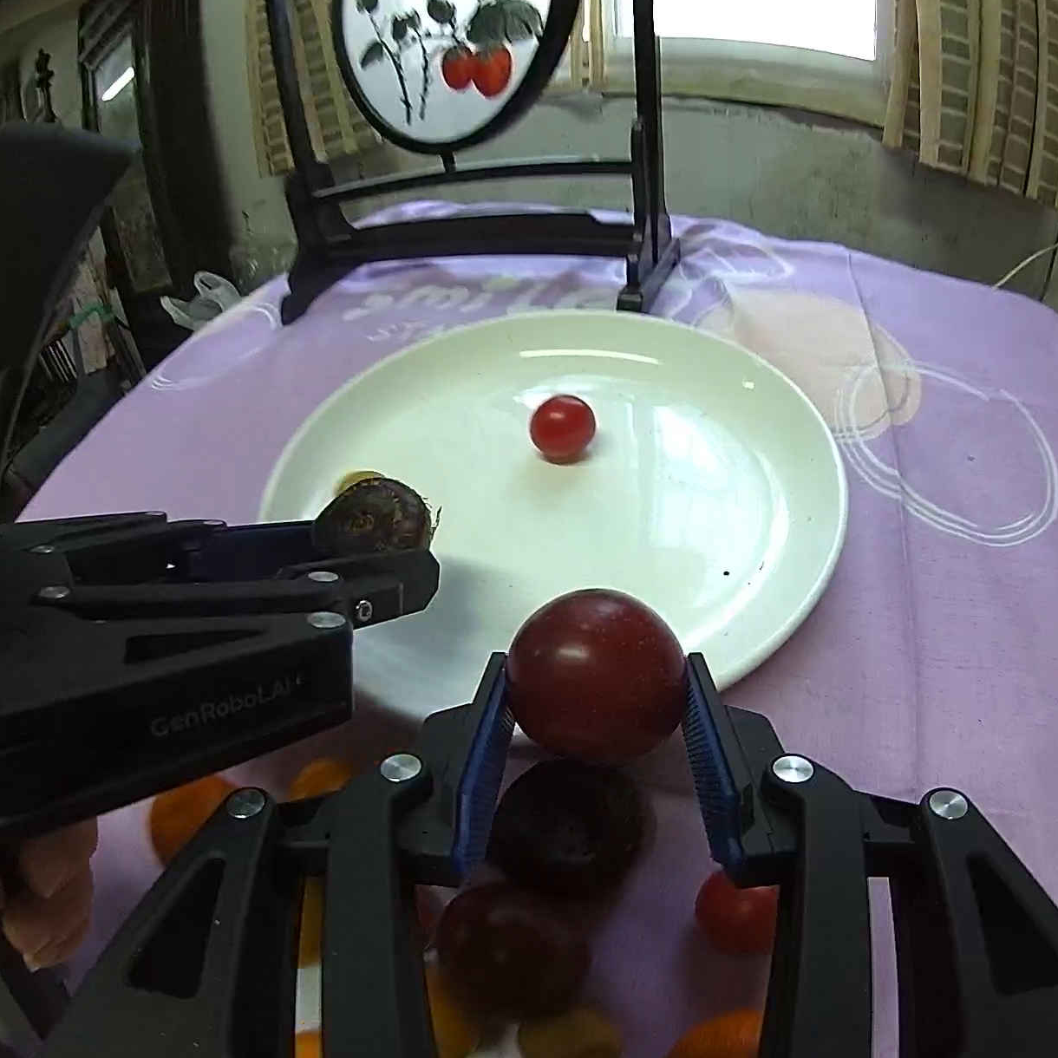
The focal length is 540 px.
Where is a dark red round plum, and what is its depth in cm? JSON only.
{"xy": [597, 675], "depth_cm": 9.7}
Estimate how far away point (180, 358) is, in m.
0.38
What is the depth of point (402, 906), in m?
0.05
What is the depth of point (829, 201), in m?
0.78
